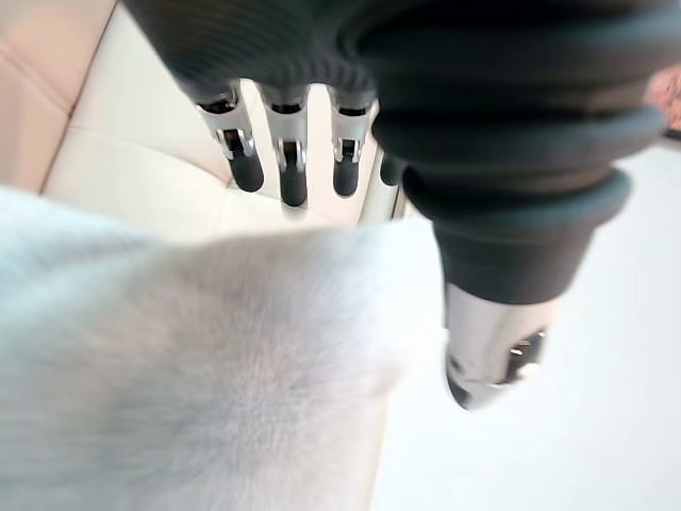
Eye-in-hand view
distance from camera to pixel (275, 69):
2.9 inches
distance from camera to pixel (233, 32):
2.4 inches
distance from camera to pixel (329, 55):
2.5 inches
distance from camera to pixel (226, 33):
2.4 inches
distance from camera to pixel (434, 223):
2.8 inches
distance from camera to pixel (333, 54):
2.4 inches
